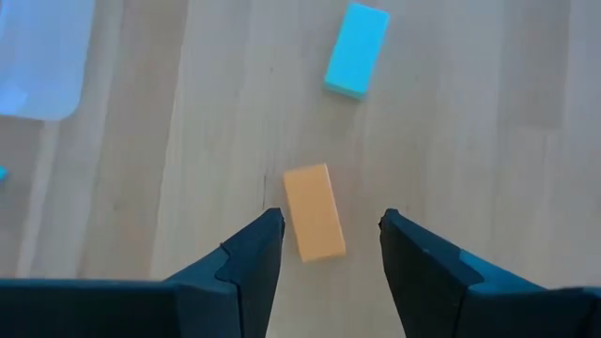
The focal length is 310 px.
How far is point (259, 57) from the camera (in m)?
0.229
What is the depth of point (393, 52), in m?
0.229
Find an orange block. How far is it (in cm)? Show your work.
Position in the image: (313, 213)
Edge pixels: (303, 167), (324, 258)
Span in pixels = sqrt((324 - 303)^2 + (258 - 167)^2) = 93 px
Actual span ≈ 6.3 cm
Distance from the camera = focal length * actual span / span in pixels = 310 * 6.3 / 93 = 21.0 cm
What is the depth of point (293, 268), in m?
0.212
